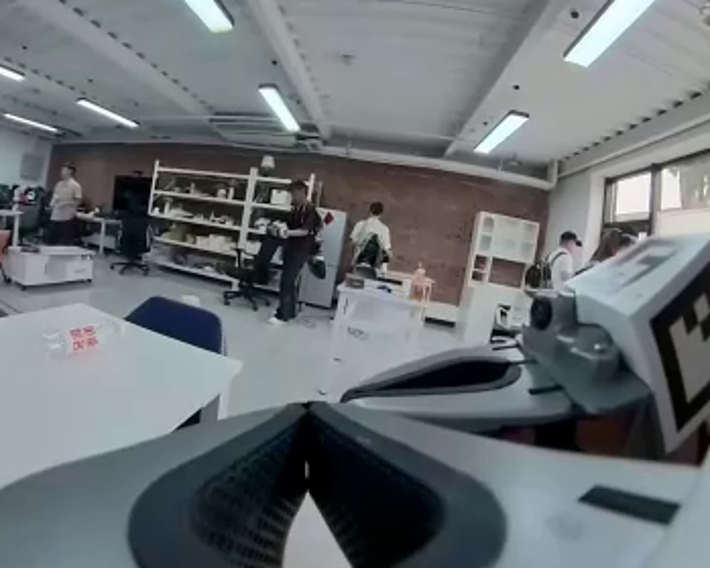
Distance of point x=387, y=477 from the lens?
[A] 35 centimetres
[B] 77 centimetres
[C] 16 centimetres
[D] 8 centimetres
[D]
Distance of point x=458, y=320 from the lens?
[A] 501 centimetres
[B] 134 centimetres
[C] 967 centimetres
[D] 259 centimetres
[A]
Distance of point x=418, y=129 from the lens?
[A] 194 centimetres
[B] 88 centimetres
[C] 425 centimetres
[C]
